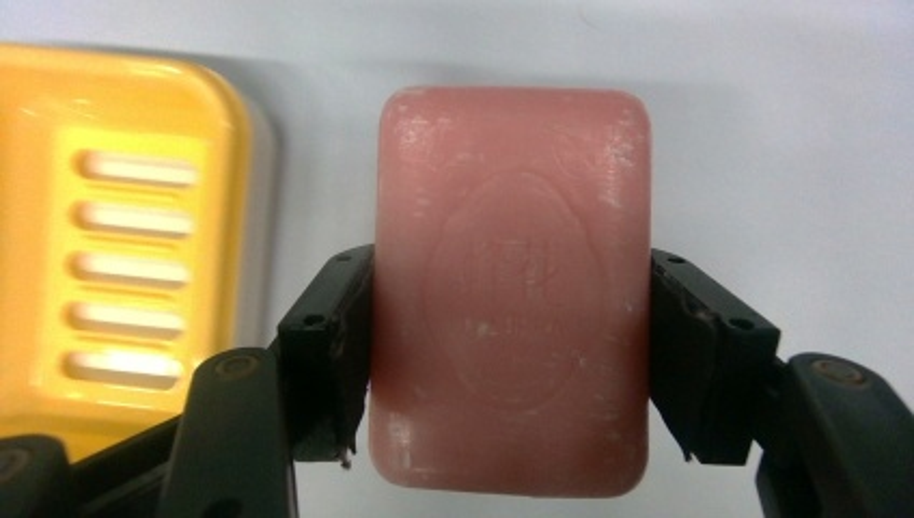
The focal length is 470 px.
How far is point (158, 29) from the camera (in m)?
0.166
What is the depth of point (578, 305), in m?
0.079
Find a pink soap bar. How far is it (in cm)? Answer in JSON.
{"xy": [509, 411], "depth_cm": 8.0}
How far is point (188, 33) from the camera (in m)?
0.166
